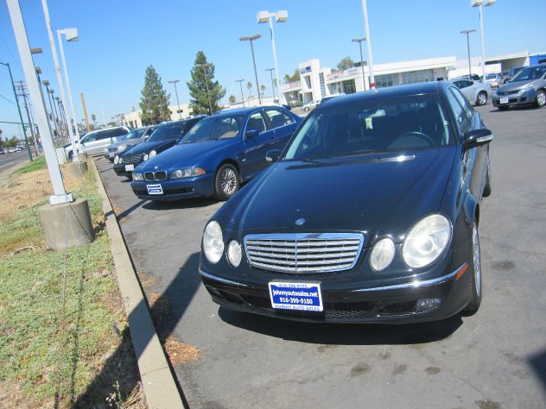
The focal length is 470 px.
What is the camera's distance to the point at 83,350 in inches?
137

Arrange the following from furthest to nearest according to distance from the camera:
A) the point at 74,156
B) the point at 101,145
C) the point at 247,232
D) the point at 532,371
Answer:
the point at 101,145 → the point at 74,156 → the point at 247,232 → the point at 532,371

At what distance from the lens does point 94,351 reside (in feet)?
11.4

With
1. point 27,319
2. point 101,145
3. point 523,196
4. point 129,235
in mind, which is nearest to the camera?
point 27,319

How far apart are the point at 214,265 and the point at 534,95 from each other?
18.2 m

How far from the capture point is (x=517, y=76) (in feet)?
62.0

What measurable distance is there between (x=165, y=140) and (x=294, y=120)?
4.81 m

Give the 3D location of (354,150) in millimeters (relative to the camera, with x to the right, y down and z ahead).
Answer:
(720, -477, 4110)

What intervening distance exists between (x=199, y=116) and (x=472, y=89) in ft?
48.6

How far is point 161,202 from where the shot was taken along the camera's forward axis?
967 centimetres

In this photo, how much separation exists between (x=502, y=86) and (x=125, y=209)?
16.3m

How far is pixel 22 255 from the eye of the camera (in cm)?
645

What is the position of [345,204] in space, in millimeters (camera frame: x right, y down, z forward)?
(475, -3, 3068)

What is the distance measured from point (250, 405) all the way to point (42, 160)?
139 feet

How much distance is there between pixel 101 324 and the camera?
3.89m

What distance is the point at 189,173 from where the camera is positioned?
796cm

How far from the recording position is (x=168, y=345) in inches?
138

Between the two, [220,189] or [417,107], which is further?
[220,189]

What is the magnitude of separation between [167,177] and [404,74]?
75.7 metres

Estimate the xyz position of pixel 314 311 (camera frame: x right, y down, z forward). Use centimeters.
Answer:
(26, 66, 284)

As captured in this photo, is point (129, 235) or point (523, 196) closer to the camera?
point (523, 196)

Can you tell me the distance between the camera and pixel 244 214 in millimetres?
3342

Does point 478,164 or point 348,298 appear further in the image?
point 478,164
